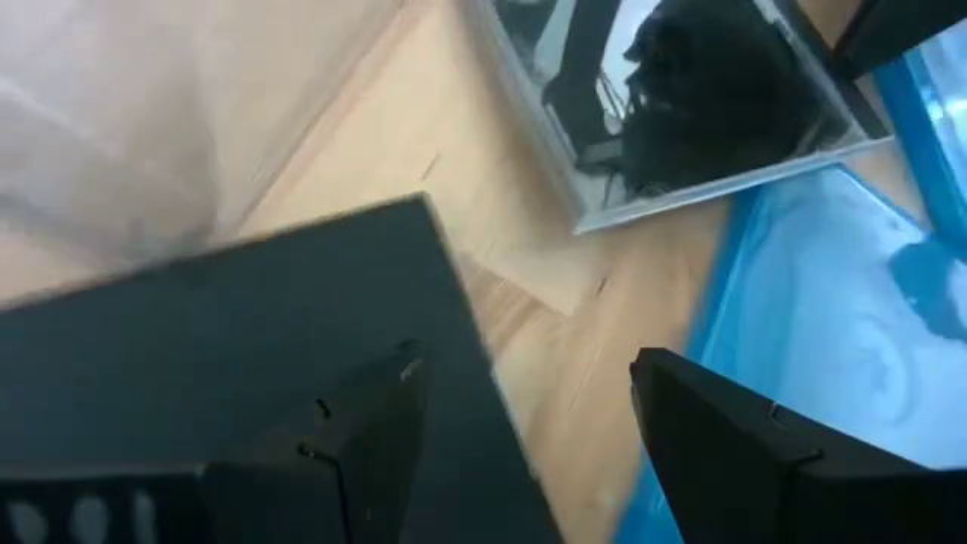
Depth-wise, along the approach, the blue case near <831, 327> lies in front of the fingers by 8.7 cm.
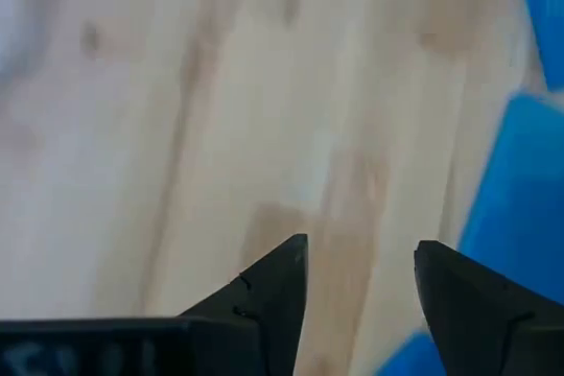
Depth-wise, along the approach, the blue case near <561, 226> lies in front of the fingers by 16.2 cm.
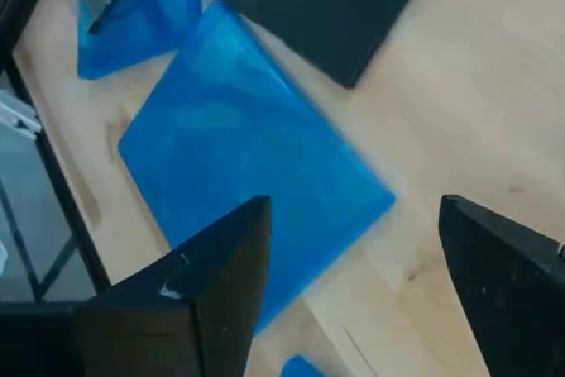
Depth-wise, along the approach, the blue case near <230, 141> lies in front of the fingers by 15.3 cm.
